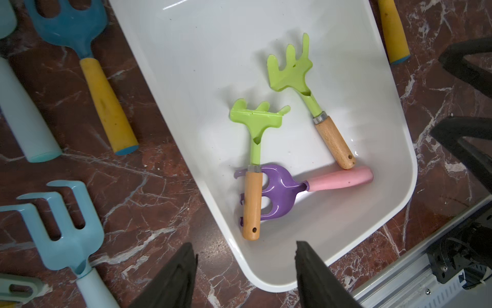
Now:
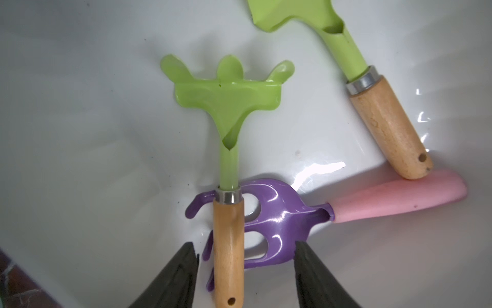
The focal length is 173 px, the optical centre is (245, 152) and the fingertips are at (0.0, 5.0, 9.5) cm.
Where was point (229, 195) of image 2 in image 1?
[256, 167]
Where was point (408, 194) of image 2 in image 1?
[345, 176]
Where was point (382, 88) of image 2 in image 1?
[329, 121]
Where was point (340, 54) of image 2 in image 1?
[310, 104]
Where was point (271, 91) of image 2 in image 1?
[277, 118]
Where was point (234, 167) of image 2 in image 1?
[258, 153]
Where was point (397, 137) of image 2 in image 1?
[337, 145]
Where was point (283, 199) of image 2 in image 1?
[282, 177]
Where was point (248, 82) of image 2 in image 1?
[268, 113]
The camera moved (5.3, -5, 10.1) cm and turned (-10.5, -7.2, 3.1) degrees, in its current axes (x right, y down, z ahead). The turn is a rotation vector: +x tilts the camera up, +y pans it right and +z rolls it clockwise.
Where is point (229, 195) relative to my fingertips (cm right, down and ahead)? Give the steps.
Match in image 1: (256, 167)
Lens distortion: small
Corrected for the turn = (256, 167) rotated by (10.5, 7.2, -3.1) degrees = (278, 134)
Shift in y = 134 − 195 = -61 px
Pixels from centre = 134 − 152 = -18 px
Depth = (focal length × move down − pixels from centre × move ahead) ÷ shift = (173 × (-5) − (-18) × 10.1) ÷ (-61) = (-865 − (-181.8)) ÷ (-61) = -683.2 ÷ (-61) = 11.2 cm
Right of the camera ≈ -1.0 cm
Down from the camera ≈ 2.6 cm
From the fingertips = (right, down, depth) − fingertips = (-1.0, 2.6, 11.2) − (0.0, 5.0, 9.5) = (-1.0, -2.4, 1.7) cm
Between the fingers? no
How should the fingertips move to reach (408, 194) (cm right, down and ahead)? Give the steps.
Match in image 1: (345, 176)
Lens distortion: small
Corrected for the turn = (345, 176) rotated by (10.5, 7.2, -3.1) degrees = (376, 138)
Shift in y = 138 − 194 = -56 px
Pixels from centre = 138 − 152 = -14 px
Depth = (focal length × move down − pixels from centre × move ahead) ÷ shift = (173 × (-5) − (-14) × 10.1) ÷ (-56) = (-865 − (-141.4)) ÷ (-56) = -723.6 ÷ (-56) = 12.9 cm
Right of the camera ≈ 12.3 cm
Down from the camera ≈ 2.9 cm
From the fingertips = (right, down, depth) − fingertips = (12.3, 2.9, 12.9) − (0.0, 5.0, 9.5) = (12.3, -2.1, 3.4) cm
Between the fingers? no
